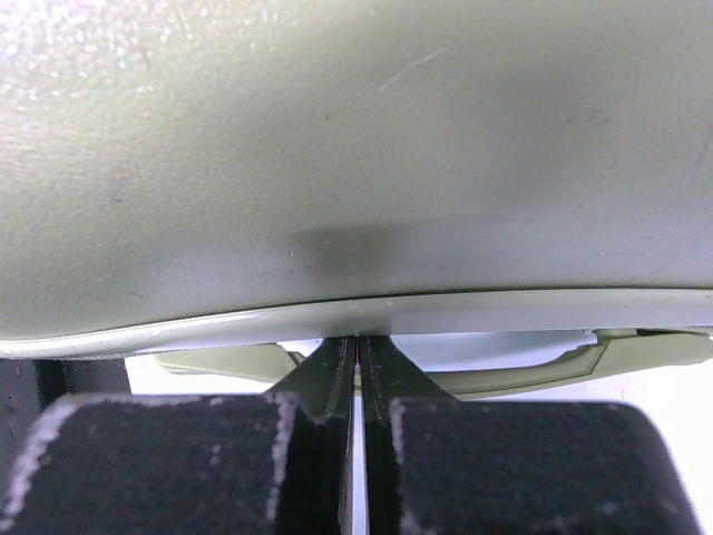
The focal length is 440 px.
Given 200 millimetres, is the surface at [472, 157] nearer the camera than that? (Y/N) Y
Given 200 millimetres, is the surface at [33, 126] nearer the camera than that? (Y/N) Y
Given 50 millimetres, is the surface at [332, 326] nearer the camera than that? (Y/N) N
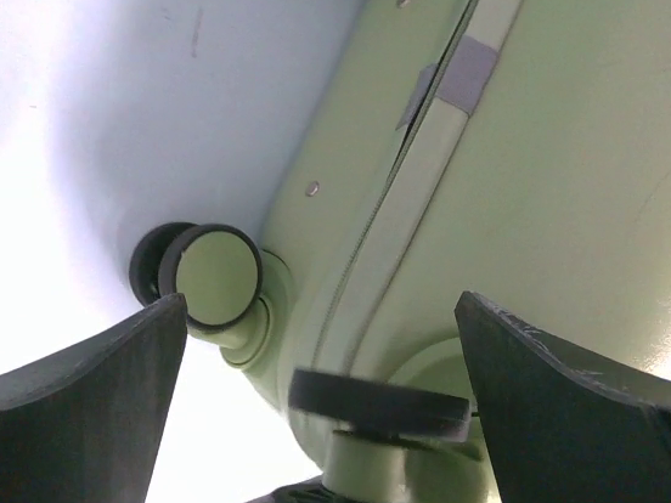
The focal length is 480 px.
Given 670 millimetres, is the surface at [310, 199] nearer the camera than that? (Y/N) Y
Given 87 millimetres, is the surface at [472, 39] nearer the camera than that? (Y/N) N
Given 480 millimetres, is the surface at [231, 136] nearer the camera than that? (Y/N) Y
